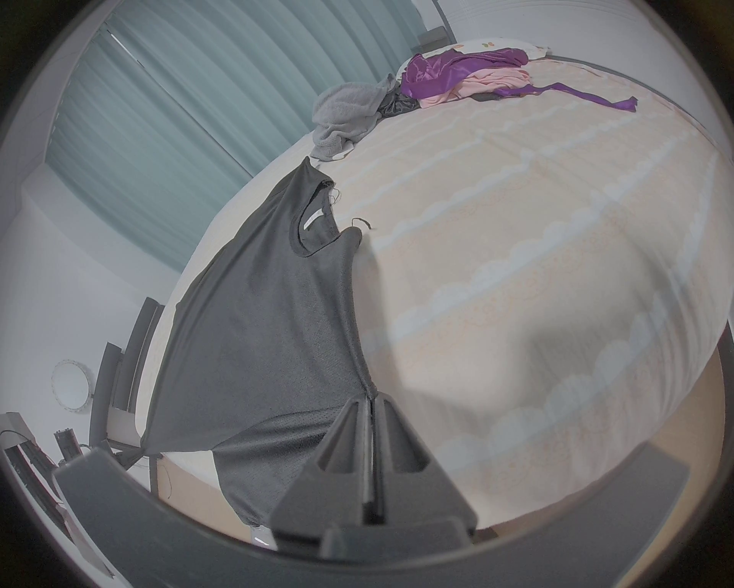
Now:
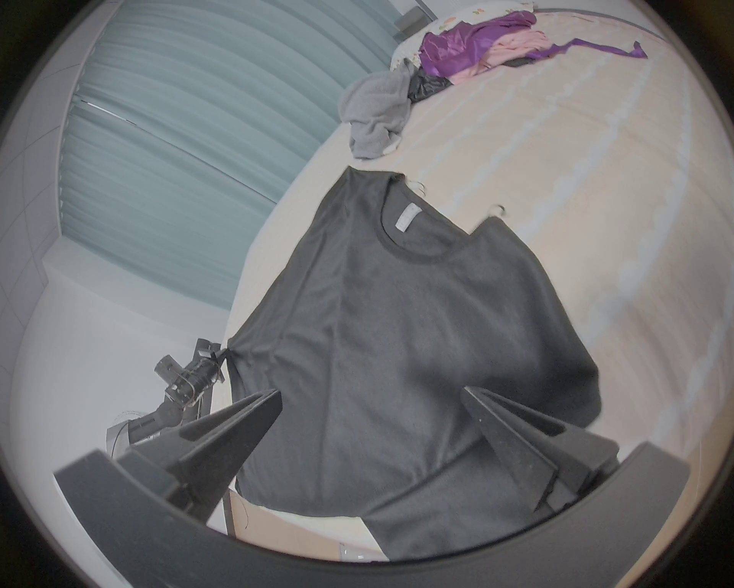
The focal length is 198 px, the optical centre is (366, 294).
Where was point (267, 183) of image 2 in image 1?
[250, 156]
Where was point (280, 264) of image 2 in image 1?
[228, 238]
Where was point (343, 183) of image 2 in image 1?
[291, 177]
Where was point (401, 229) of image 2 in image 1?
[305, 227]
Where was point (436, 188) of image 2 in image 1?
[345, 198]
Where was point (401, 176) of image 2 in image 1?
[331, 182]
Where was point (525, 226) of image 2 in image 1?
[381, 239]
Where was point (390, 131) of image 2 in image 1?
[347, 139]
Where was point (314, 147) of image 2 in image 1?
[303, 133]
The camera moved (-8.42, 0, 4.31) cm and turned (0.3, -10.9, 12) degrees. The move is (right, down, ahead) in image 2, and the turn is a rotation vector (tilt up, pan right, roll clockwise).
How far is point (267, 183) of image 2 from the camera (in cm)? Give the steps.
Match in image 1: (250, 156)
Lens distortion: too large to triangulate
Depth by eye ≈ 131.2 cm
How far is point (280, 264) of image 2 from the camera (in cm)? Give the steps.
Match in image 1: (228, 238)
Lens distortion: too large to triangulate
Depth by eye ≈ 49.8 cm
